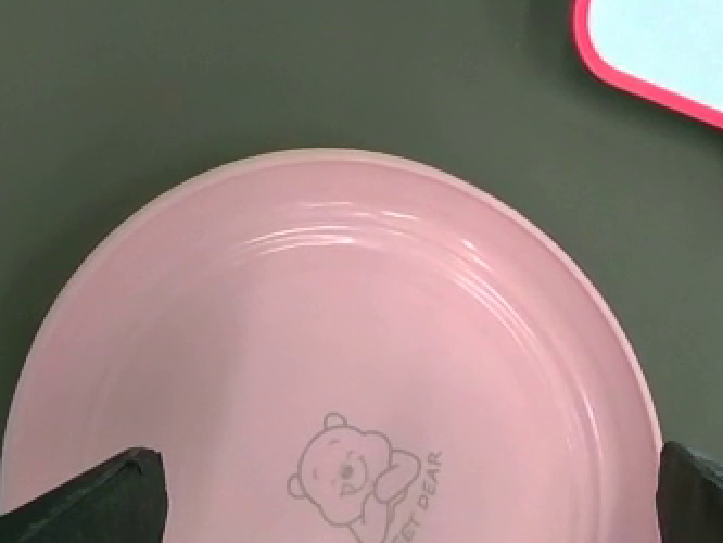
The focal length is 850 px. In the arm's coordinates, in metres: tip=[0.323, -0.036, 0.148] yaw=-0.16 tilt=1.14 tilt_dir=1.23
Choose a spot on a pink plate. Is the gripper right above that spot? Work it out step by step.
Pink plate: at (387, 394)
Spot straight below the gripper: (268, 509)
Error right in the image ≈ 0.037 m
Error up in the image ≈ 0.038 m
Image right, in the arm's axes = (cos(yaw), sin(yaw)) = (cos(-0.16), sin(-0.16)) = (0.987, -0.159)
Image up, in the arm's axes = (-sin(yaw), cos(yaw)) = (0.159, 0.987)
Move = error right * image right + error up * image up = 0.037 * (0.987, -0.159) + 0.038 * (0.159, 0.987) = (0.043, 0.032) m
New position = tip + move = (0.323, -0.036) + (0.043, 0.032) = (0.366, -0.004) m
Length of the move = sqrt(0.043^2 + 0.032^2) = 0.054 m
Lined up (within 0.02 m)? 0.054 >= 0.02, so no
